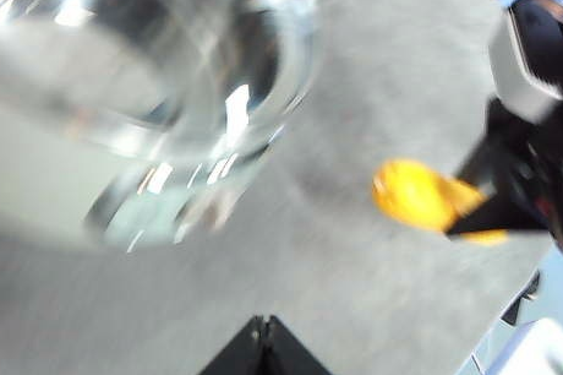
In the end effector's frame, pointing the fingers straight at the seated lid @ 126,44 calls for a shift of 10.9 centimetres left and 4.9 centimetres up.
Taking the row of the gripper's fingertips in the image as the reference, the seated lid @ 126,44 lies above it.
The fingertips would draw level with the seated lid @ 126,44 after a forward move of 35.0 centimetres.
